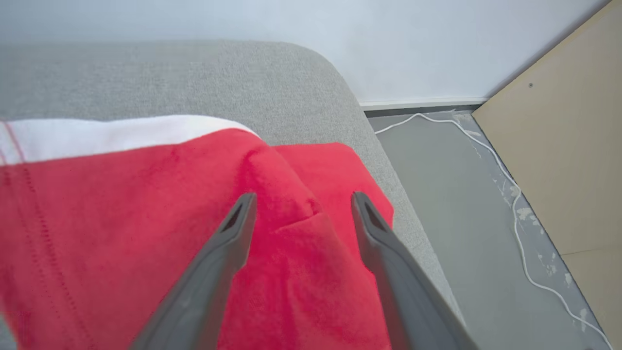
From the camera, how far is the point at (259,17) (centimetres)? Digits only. 36.9
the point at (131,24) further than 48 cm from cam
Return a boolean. False
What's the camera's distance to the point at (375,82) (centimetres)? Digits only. 58.7
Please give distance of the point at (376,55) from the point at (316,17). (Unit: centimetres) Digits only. 17.4
